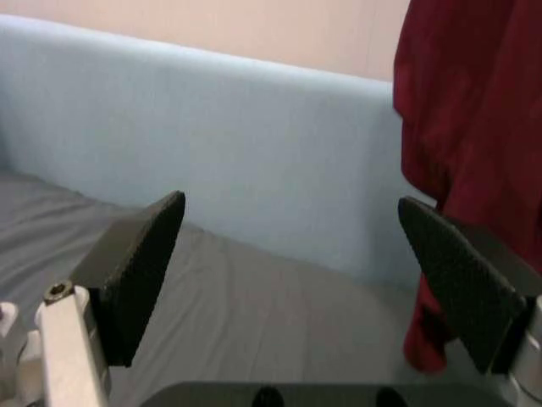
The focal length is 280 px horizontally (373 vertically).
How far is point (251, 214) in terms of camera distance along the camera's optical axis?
757mm

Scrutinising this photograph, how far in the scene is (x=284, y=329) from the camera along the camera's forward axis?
0.461 metres

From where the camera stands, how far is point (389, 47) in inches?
29.16

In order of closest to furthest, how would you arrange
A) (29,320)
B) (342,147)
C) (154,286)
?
(154,286)
(29,320)
(342,147)

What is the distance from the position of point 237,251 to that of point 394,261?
1.311 ft

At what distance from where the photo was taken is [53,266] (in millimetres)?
488

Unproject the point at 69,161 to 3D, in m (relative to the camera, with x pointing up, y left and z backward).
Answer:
(0.103, 0.621, -0.849)

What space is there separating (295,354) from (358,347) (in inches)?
4.40

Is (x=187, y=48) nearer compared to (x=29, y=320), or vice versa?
(x=29, y=320)

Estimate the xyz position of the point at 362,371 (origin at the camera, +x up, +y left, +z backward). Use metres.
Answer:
(-0.186, -0.139, -0.411)

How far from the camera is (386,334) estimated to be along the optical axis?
49.7cm

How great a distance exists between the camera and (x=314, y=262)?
29.40 inches

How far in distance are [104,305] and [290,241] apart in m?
0.682

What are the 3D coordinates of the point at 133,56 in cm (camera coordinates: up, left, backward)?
(30.5, 37.0, -74.7)

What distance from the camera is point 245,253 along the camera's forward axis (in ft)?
2.168

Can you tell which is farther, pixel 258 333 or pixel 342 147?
pixel 342 147

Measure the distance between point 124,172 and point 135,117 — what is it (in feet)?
0.432

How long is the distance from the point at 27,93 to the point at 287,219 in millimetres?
836

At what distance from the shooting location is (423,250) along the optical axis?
0.365 ft

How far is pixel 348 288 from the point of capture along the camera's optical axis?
616mm

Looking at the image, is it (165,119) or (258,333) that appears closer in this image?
(258,333)

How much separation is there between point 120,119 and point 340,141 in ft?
2.008

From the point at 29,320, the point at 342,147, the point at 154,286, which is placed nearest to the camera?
the point at 154,286
